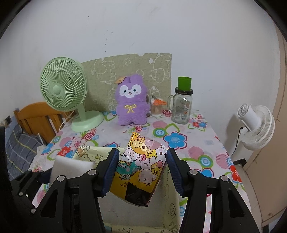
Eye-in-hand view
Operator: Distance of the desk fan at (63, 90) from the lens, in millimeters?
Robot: 291 mm
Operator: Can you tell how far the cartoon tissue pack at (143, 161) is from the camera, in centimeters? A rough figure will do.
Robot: 11 cm
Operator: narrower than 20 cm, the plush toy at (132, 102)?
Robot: Yes
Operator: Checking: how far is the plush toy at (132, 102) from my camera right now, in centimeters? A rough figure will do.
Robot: 42 cm
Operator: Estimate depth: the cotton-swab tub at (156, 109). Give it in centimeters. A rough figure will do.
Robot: 48 cm
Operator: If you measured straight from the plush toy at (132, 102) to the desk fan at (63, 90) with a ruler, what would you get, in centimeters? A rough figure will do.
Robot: 26 cm
